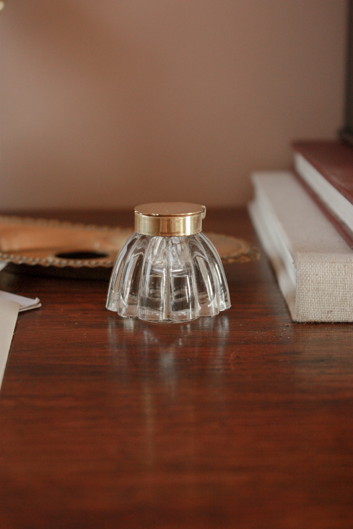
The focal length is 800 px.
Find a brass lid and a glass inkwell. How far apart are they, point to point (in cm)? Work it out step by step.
Brass lid: at (169, 218), depth ≈ 39.8 cm
Glass inkwell: at (167, 268), depth ≈ 41.1 cm
Offset across the image ≈ 2.4 cm
Depth offset = 41.1 - 39.8 = 1.3 cm
Distance = √(offset across the image² + depth offset²) = √(2.4² + 1.3²) = 2.7 cm
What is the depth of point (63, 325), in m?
0.42
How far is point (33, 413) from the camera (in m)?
0.34
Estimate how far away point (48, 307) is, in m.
0.45
